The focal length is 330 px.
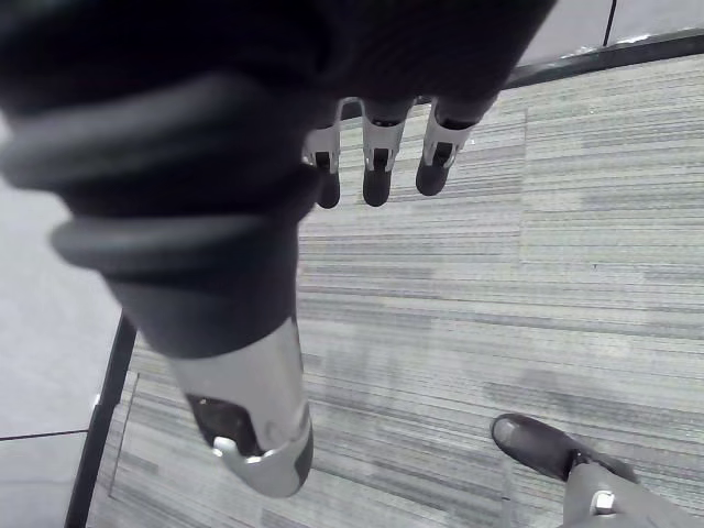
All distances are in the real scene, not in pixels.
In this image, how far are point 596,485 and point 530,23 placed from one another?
1.300 ft

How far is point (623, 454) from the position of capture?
1.525 ft

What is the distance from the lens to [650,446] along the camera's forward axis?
454mm

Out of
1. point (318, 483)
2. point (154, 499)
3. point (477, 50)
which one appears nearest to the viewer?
point (477, 50)

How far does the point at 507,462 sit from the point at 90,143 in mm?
648

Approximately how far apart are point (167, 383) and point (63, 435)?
276 mm

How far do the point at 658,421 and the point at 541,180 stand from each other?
1.359 ft

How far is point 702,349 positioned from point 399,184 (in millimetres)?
565

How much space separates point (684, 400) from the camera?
0.449 metres

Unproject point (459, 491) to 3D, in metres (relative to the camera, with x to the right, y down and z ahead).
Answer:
(0.190, 0.354, 0.543)

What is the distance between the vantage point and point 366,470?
2.020ft

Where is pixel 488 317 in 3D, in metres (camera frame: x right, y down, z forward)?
(0.259, 0.075, 0.590)

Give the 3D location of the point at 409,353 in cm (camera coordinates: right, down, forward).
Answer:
(12.8, 15.1, 63.7)

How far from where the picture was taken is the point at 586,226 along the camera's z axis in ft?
1.833

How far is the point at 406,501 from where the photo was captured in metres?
0.572

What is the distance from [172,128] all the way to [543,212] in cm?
67.7

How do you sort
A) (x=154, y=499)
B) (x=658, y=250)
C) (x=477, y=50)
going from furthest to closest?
(x=154, y=499)
(x=658, y=250)
(x=477, y=50)

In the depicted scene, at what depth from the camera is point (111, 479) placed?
91.8cm

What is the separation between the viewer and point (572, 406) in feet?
1.659

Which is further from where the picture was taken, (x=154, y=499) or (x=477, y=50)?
(x=154, y=499)

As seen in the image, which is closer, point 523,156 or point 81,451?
point 523,156

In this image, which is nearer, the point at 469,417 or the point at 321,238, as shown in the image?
the point at 469,417

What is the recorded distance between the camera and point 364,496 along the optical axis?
605 millimetres
